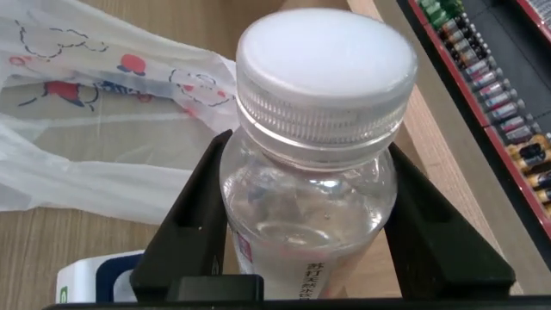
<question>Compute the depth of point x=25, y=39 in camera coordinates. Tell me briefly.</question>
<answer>Point x=25, y=39 lies at roughly 0.254 m from the camera.</answer>
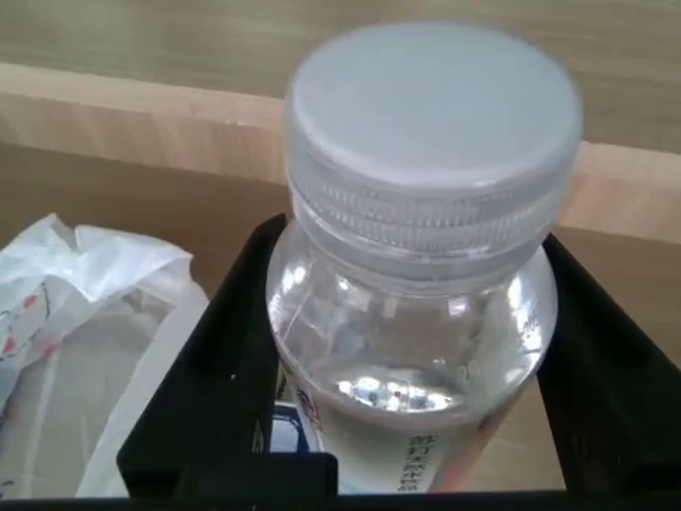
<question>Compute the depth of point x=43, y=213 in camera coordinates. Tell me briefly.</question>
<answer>Point x=43, y=213 lies at roughly 0.557 m from the camera.</answer>
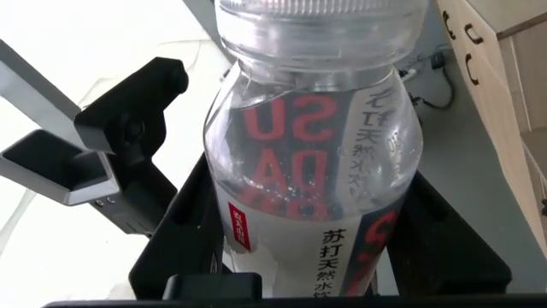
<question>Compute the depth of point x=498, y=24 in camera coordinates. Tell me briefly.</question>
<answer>Point x=498, y=24 lies at roughly 0.600 m from the camera.</answer>
